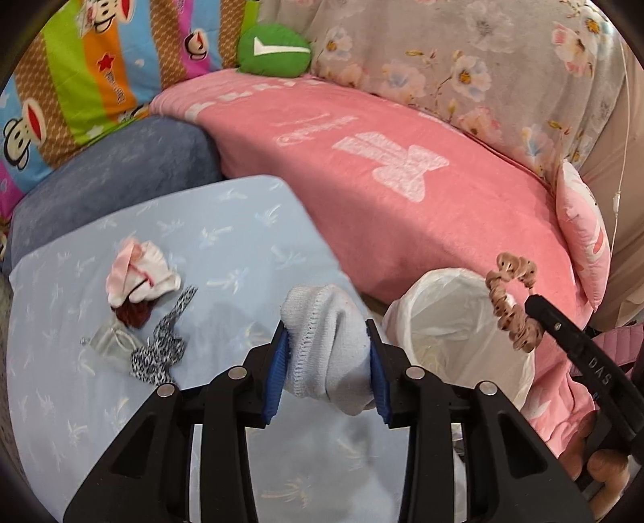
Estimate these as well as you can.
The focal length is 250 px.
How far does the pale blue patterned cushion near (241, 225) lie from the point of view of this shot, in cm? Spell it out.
Thirty-six centimetres.
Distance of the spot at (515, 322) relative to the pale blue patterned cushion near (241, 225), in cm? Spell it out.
Thirty-six centimetres.
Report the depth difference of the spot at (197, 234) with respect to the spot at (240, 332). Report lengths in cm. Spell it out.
Seven centimetres.
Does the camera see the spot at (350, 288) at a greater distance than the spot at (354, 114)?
No.
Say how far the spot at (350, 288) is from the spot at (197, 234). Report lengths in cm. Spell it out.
Twenty-four centimetres.
